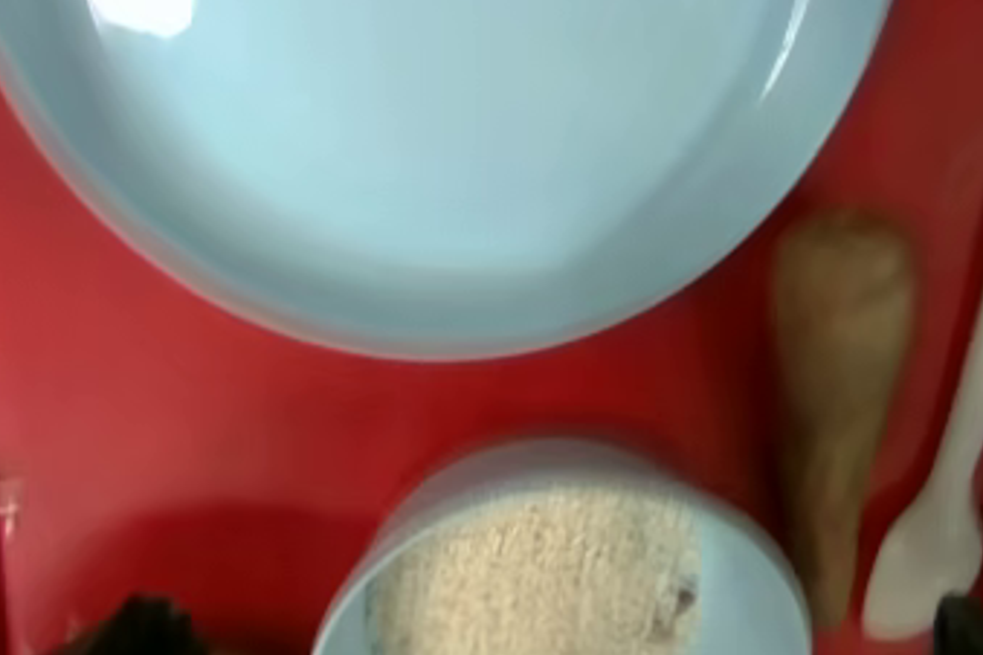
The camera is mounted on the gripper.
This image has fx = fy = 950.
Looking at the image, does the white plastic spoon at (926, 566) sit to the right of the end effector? Yes.
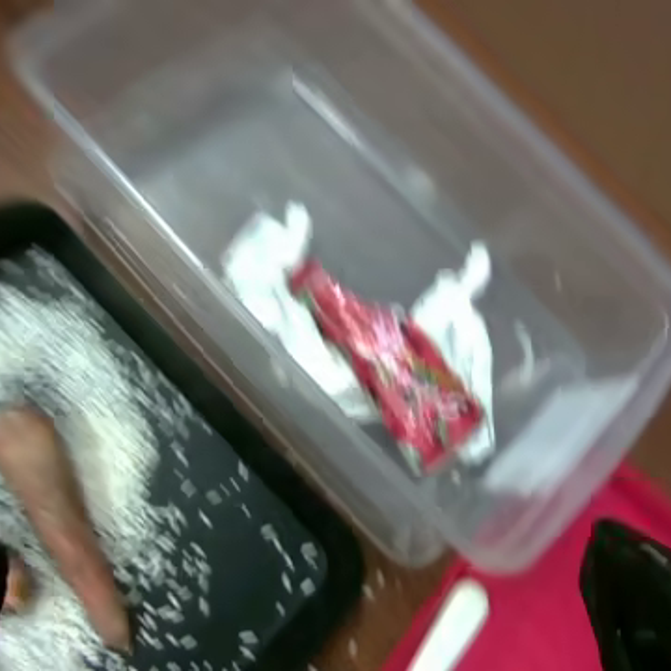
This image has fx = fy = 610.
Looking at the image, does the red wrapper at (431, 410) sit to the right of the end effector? Yes.
